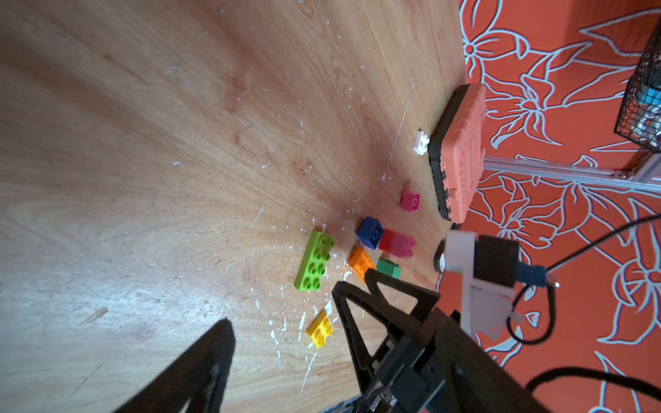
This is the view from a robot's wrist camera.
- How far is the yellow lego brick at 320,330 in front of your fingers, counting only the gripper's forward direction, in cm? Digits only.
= 13.5
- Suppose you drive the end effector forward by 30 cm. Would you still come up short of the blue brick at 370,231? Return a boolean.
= False
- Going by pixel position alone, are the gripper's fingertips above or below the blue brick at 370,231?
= Below
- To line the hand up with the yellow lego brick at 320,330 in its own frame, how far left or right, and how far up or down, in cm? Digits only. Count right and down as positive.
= [-1.8, +19.0]
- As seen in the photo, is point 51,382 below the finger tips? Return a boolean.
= True
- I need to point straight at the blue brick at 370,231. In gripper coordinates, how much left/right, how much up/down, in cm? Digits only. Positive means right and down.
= [+5.0, +9.1]
